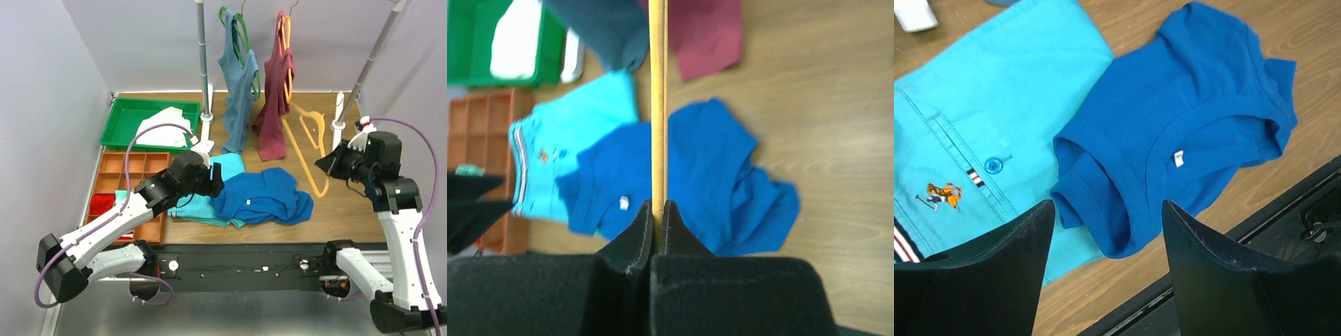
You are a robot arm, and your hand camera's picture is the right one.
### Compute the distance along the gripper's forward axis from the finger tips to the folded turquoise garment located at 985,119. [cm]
roughly 12 centimeters

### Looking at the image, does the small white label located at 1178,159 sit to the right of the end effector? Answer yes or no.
yes

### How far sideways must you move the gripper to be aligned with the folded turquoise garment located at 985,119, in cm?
12 centimeters to the left

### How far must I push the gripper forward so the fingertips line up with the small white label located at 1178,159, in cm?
roughly 12 centimeters

